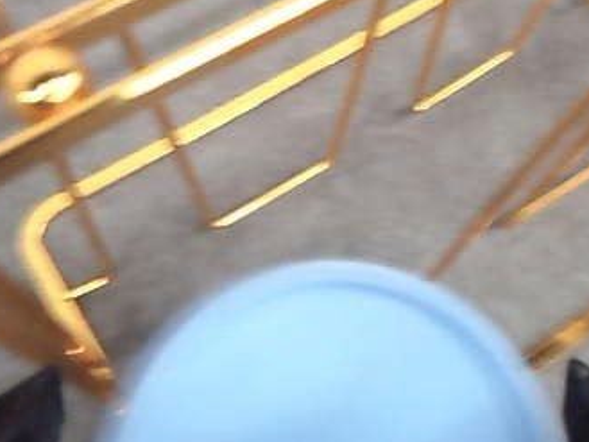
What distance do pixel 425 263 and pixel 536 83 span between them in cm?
8.2

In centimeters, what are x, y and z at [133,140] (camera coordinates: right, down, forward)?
(-5.6, -2.8, 28.2)

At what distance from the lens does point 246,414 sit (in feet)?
0.357

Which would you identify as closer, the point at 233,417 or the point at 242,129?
the point at 233,417

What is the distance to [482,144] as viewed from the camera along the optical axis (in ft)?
0.928

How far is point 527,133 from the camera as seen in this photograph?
0.934ft

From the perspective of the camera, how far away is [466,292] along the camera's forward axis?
265 mm

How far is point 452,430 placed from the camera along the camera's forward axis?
110mm

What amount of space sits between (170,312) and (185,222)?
0.030 metres

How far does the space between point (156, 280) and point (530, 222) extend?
0.126 meters

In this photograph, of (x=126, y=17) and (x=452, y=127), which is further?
(x=452, y=127)

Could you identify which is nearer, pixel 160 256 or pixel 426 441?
pixel 426 441

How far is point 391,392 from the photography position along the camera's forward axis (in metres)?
0.112

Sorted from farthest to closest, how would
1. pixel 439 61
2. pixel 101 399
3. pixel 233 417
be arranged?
pixel 439 61 > pixel 101 399 > pixel 233 417

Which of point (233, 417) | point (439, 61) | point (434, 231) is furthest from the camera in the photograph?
point (439, 61)

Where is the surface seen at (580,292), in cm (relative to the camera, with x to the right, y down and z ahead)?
(9.4, 2.3, 26.5)

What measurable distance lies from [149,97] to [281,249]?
0.158 m

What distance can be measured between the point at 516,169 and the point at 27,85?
0.206 metres

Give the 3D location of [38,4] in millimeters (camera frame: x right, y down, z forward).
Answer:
(-94, -80, 301)

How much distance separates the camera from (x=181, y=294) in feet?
0.860

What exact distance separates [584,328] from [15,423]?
201mm

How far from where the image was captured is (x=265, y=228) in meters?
0.271

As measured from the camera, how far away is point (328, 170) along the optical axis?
0.913ft
